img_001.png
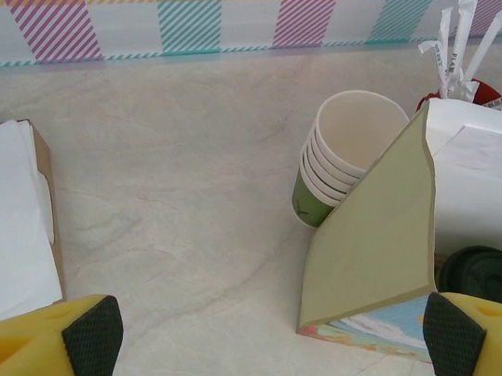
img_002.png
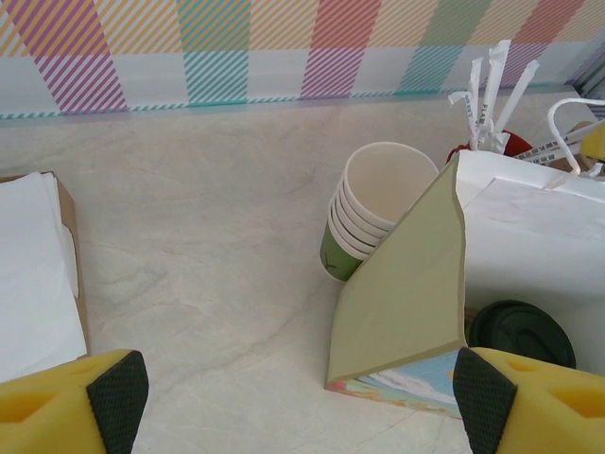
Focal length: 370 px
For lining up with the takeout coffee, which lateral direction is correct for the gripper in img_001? right
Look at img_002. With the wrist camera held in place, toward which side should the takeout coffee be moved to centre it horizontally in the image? left
